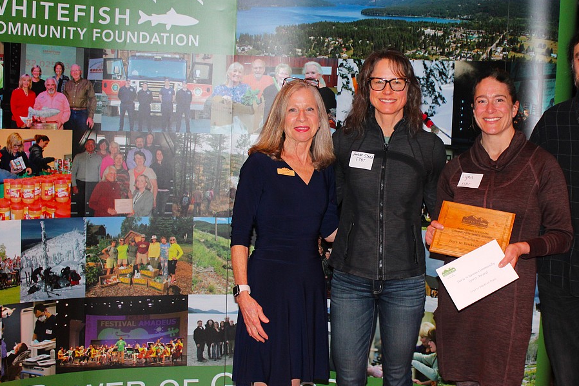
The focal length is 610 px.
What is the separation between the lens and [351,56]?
3.42 meters

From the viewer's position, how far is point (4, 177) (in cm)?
324

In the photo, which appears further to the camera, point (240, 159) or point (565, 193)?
point (240, 159)

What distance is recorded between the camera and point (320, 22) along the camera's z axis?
342 cm

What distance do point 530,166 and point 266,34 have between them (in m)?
1.73

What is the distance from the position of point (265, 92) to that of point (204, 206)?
2.45 feet

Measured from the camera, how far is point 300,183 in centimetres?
248

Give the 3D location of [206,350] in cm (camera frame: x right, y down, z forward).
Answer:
(-49, 93, 362)

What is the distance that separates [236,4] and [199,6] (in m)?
0.21

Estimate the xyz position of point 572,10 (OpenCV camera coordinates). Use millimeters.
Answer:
(1473, -947, 3094)

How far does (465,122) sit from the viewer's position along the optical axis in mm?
3289

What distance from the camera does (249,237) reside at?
8.10ft

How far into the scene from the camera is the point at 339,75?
3.43 metres

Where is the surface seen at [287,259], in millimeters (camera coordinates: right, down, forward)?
(-6, 268, 2450)

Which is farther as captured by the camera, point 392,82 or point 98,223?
point 98,223

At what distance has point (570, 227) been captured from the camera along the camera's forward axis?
2315 millimetres

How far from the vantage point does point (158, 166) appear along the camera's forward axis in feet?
11.4

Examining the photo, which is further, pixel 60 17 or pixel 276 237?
pixel 60 17

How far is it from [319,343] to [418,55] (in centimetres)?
171

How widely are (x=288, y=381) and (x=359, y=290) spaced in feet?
1.51

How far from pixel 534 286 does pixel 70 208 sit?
2412mm
